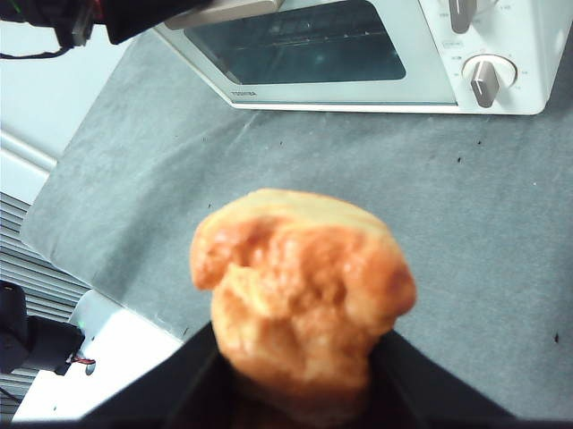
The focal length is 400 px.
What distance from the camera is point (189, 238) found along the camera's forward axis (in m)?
0.51

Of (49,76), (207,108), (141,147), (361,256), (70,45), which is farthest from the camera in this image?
(49,76)

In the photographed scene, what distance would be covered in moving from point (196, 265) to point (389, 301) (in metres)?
0.04

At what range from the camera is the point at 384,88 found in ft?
1.22

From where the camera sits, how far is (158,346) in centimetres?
46.1

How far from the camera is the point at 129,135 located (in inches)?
27.92

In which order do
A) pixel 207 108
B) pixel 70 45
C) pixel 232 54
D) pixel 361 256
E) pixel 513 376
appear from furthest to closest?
pixel 207 108, pixel 232 54, pixel 70 45, pixel 513 376, pixel 361 256

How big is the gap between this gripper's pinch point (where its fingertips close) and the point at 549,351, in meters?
0.23

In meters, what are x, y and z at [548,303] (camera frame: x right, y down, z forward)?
(0.178, 0.063, 0.283)

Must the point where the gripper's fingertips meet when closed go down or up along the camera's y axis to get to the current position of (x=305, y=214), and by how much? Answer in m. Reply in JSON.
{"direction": "up", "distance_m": 0.029}

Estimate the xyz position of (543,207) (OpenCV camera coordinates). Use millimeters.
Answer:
(191, -4, 311)

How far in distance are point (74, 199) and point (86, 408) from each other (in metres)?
0.38

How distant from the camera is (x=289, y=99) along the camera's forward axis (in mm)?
470

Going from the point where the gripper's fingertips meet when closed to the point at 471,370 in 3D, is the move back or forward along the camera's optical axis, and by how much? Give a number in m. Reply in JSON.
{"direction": "forward", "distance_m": 0.168}

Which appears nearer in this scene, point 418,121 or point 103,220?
point 418,121

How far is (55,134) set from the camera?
4.610ft

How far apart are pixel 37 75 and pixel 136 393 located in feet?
5.13

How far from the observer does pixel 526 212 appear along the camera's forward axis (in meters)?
0.32

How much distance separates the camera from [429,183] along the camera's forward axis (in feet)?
1.21

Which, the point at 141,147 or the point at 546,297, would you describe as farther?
the point at 141,147

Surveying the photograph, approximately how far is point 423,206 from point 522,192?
7.7 centimetres

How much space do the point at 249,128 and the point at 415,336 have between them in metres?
0.34

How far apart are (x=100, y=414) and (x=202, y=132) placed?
1.831 feet

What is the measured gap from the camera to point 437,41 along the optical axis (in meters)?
0.29

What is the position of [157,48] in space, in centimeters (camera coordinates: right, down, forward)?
(-26.9, -32.5, 80.0)

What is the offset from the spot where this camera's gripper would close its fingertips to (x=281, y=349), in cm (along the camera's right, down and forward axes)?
(-0.3, -0.3, -4.5)

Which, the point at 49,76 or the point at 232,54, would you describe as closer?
the point at 232,54
